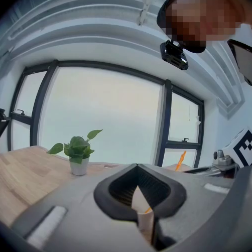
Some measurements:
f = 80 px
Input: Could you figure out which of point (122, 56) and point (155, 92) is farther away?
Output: Out of point (122, 56) and point (155, 92), the one further from the camera is point (155, 92).
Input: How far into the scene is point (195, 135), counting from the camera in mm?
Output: The estimated depth of point (195, 135) from the camera is 983 millimeters.
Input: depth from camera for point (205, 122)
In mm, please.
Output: From the lens, point (205, 122) is about 897 millimeters away.
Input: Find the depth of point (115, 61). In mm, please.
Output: Point (115, 61) lies at roughly 716 millimeters from the camera.
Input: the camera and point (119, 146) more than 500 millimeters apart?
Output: Yes.
